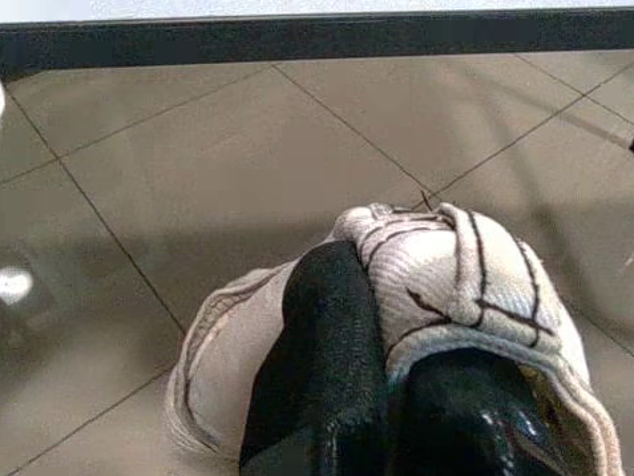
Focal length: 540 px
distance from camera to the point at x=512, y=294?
Roughly 0.068 m from the viewpoint.

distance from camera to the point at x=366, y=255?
Roughly 0.077 m from the viewpoint.

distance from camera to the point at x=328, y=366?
Roughly 0.062 m from the viewpoint.

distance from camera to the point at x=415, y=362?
Roughly 0.066 m from the viewpoint.

